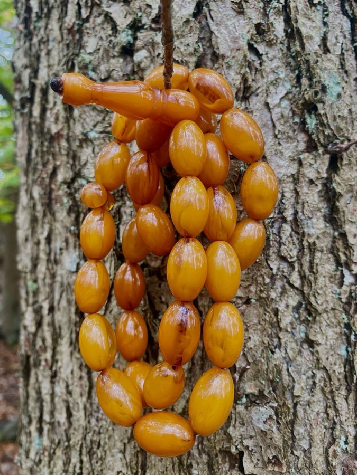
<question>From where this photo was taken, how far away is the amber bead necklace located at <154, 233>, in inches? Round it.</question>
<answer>roughly 8 in</answer>
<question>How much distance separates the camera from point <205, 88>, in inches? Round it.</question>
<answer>roughly 8 in</answer>
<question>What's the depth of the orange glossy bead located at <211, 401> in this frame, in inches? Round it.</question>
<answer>roughly 8 in</answer>
